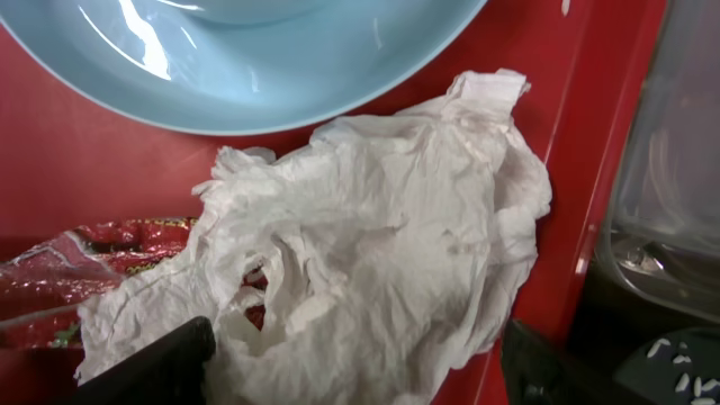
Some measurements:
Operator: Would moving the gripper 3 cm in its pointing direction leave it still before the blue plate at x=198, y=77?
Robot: Yes.
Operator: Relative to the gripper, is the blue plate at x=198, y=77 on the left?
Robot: Yes.
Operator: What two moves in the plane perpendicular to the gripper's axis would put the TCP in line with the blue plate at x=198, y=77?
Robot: Left: 5.5 cm, then up: 5.8 cm.
